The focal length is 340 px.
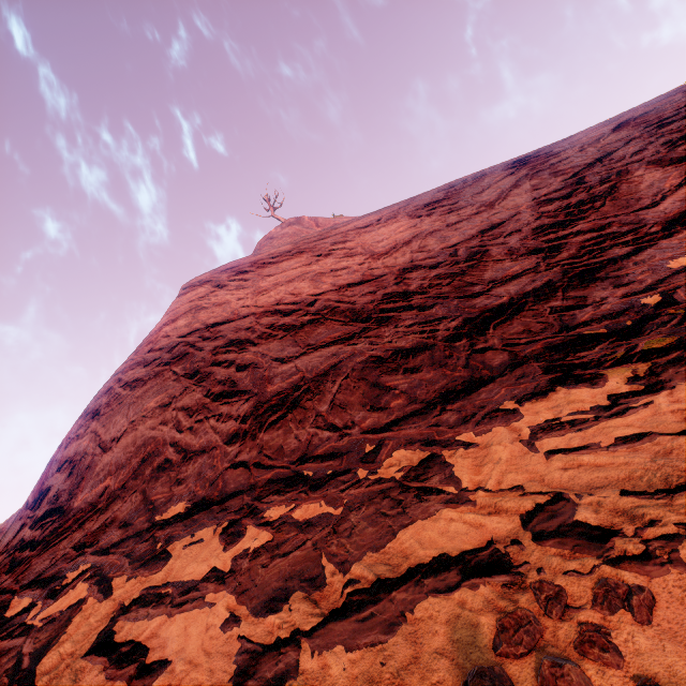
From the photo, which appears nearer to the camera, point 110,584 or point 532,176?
point 110,584

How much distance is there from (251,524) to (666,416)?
287 cm

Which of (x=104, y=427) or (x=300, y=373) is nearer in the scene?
(x=300, y=373)

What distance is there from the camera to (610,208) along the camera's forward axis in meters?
5.75

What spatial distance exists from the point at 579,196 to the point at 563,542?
7.26 meters

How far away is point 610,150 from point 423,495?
9049 mm

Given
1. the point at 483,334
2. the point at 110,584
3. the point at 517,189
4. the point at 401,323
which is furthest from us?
the point at 517,189

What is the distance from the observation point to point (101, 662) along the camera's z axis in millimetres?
1959

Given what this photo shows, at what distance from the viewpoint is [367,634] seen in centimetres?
144

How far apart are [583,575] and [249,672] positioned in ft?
4.71

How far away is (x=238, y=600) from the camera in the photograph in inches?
78.0

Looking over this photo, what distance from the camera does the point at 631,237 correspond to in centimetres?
472

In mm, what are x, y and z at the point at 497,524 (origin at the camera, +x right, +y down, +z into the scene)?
(777, 912, 1722)

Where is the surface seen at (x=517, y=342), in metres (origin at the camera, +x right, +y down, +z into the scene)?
(1.87, -0.01, 3.68)

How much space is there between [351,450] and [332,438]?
0.36 meters

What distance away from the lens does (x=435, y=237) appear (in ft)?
26.4

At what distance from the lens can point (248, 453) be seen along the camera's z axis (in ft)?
12.9

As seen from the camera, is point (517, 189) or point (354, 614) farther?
point (517, 189)

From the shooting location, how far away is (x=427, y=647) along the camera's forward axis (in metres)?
1.28

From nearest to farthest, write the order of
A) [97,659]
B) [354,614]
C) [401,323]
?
[354,614], [97,659], [401,323]

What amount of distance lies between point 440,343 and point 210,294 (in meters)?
7.21

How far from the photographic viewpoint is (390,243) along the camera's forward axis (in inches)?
344

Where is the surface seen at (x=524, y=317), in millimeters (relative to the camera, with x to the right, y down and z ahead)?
(2156, -299, 4070)
